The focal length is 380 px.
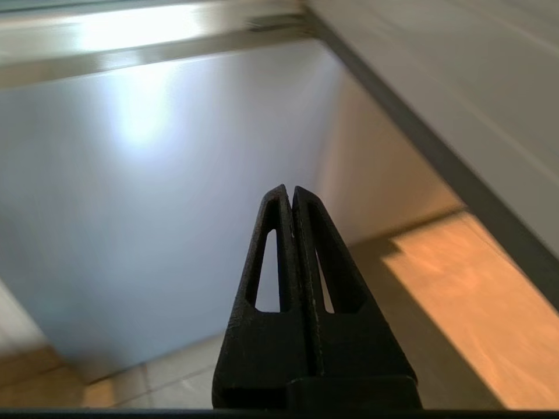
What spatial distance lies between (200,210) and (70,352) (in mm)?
451

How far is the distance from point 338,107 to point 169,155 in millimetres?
379

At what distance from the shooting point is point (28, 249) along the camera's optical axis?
565 millimetres

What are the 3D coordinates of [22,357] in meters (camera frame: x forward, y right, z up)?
(0.846, -0.612, -0.352)

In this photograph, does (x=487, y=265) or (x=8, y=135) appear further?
(x=487, y=265)

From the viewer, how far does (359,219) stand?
44.36 inches

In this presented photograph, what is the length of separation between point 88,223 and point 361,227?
0.81m

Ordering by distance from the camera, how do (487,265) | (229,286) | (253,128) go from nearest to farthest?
(253,128) < (229,286) < (487,265)

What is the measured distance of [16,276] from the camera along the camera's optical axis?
588mm

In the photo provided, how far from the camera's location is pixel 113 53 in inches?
19.39

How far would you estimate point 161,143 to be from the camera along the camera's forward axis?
0.56 metres

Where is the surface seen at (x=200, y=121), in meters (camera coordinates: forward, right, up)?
(0.568, -0.124, 0.135)

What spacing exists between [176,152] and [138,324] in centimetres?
45.5

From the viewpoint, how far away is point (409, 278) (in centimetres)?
119.7

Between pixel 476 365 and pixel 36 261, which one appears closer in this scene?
pixel 36 261

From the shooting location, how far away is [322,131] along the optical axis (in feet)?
2.31

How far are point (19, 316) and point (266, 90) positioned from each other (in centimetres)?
69.5

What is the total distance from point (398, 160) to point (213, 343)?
698 mm

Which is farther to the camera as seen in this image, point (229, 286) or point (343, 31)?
point (229, 286)

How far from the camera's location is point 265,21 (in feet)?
1.90

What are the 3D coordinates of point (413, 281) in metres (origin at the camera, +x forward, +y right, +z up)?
(1.187, 0.413, -0.225)

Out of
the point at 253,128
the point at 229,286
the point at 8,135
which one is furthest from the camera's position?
the point at 229,286

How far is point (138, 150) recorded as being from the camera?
21.56 inches
